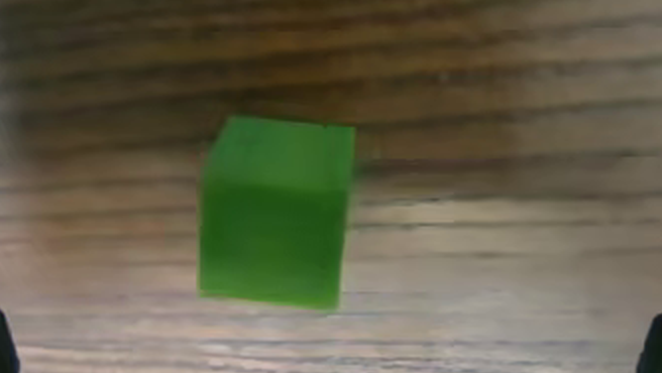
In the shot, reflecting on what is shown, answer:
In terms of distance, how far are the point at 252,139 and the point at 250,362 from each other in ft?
0.209

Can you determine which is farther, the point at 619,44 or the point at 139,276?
the point at 139,276

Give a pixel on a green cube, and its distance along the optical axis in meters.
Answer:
[276, 211], 0.111 meters

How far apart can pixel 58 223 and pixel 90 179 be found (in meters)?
0.014

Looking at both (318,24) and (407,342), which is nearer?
(318,24)

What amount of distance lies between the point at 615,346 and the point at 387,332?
0.053 m

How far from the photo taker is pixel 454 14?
0.396 ft

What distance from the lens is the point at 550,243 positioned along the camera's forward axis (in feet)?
0.465

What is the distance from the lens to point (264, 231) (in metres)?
0.112

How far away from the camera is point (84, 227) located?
145 mm

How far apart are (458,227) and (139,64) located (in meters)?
0.075

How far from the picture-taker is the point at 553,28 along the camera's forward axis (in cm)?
12.1

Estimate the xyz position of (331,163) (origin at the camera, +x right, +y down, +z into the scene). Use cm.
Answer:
(0.0, -0.4, 11.8)

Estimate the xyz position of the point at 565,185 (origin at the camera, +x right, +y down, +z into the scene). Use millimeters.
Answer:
(49, 0, 136)

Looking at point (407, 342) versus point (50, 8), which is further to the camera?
point (407, 342)

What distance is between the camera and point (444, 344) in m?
0.155

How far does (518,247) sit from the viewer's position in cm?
14.3

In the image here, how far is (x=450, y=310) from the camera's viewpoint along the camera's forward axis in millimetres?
151
